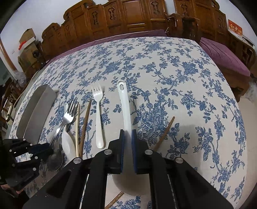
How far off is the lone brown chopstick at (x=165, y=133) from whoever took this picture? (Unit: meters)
~0.149 m
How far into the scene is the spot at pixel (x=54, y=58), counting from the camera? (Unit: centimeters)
~115.3 cm
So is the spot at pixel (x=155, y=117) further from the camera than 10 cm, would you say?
Yes
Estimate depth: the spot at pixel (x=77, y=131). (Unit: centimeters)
~18.3 cm
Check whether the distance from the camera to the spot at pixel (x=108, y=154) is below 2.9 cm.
No
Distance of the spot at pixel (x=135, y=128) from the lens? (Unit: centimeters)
~16.5 cm
